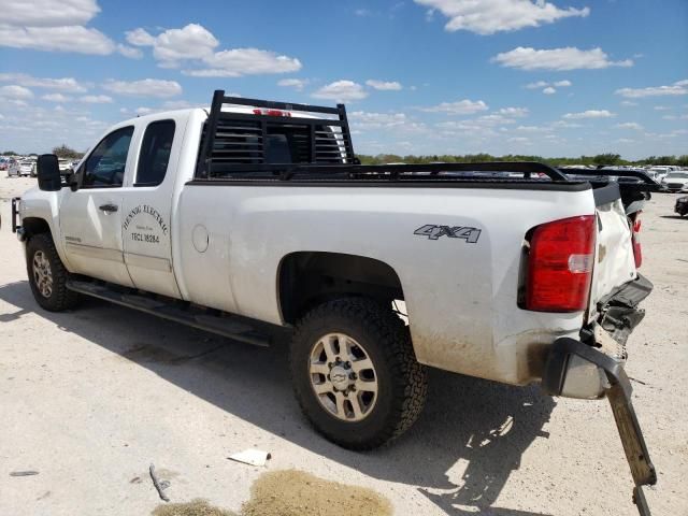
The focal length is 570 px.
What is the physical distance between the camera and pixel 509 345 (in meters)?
2.76

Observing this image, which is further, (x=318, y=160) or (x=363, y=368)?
(x=318, y=160)

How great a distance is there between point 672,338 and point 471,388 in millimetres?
2446

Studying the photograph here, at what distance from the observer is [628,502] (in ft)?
9.89

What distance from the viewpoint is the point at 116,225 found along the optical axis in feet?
16.2

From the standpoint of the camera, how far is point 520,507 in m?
2.96

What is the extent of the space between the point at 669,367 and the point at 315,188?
11.3 feet

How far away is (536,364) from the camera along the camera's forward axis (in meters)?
2.76

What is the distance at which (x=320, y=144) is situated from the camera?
5.70 metres

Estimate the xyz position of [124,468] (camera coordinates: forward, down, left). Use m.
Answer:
(3.24, 1.19, 1.24)

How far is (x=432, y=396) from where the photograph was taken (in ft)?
14.1

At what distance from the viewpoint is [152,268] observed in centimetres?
461

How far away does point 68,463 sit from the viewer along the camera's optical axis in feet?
10.7

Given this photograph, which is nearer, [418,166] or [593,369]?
[593,369]

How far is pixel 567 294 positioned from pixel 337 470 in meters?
1.63

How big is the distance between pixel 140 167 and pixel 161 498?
2908 millimetres

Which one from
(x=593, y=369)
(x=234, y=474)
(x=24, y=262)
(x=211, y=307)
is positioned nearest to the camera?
(x=593, y=369)

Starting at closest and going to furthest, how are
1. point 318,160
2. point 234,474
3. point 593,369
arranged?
point 593,369 < point 234,474 < point 318,160

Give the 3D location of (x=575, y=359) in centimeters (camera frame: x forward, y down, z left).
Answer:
(261, 46, -105)

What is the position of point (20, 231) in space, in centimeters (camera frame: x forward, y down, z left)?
(643, -30, 362)

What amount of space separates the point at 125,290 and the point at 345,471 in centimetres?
317

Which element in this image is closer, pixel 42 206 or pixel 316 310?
pixel 316 310

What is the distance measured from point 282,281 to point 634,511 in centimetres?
236
